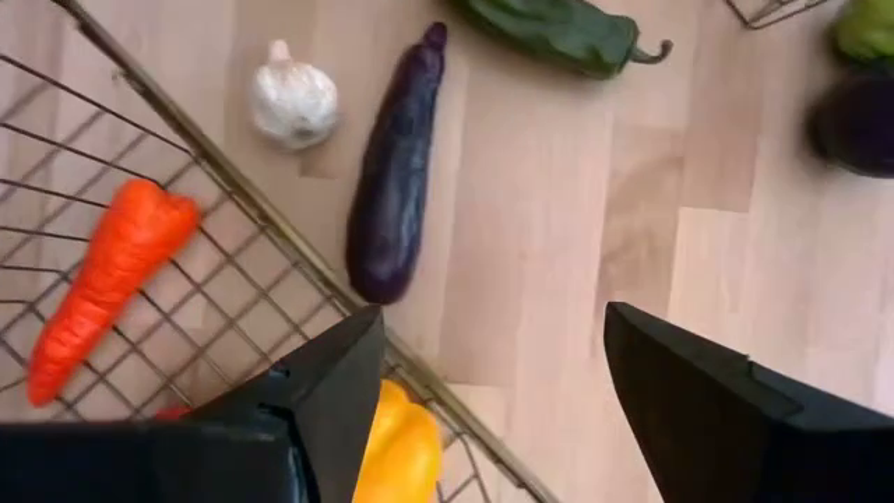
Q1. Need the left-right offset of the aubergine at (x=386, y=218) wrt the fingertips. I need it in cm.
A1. 4.3 to the left

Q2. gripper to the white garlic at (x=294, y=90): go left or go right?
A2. left

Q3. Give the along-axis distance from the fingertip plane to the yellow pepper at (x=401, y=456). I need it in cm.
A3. 6.8

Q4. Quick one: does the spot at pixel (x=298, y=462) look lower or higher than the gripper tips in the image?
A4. lower

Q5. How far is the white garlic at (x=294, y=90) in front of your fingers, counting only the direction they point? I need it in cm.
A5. 14.7

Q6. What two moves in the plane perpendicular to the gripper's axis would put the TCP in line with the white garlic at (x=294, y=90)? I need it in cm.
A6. 8.9 to the left, then 5.2 up

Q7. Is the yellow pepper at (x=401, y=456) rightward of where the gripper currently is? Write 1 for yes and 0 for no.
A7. 0

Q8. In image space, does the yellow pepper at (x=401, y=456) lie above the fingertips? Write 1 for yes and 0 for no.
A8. 0

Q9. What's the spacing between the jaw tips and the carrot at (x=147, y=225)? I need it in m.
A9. 0.204

